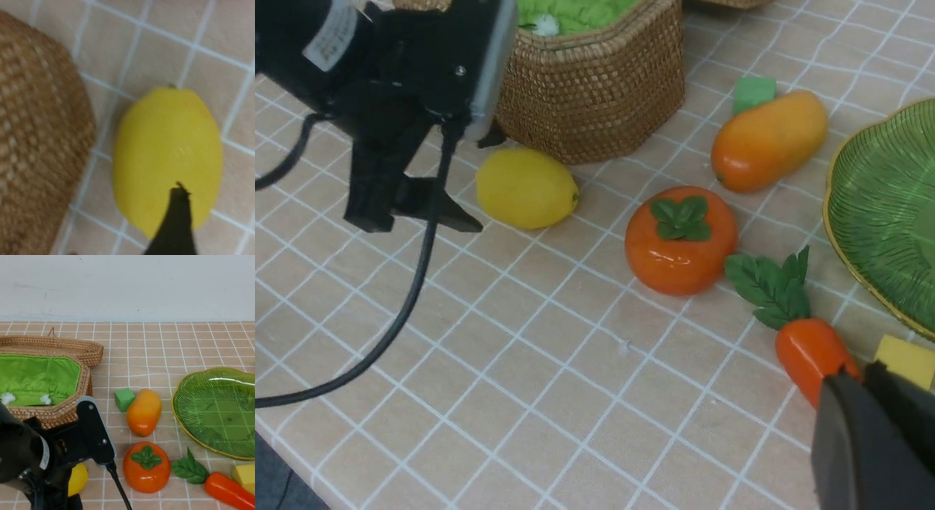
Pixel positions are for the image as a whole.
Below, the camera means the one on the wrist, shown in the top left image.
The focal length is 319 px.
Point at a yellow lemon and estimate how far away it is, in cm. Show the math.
Location: (168, 156)
Opposite edges: (112, 163), (222, 163)
Span in pixels = 222 - 112 = 110 px
Actual span ≈ 6.2 cm
Distance = focal length × actual span / span in pixels = 319 × 6.2 / 110 = 18.0 cm
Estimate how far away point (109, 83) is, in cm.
22.6
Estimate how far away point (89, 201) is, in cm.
23.7
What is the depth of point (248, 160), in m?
0.204
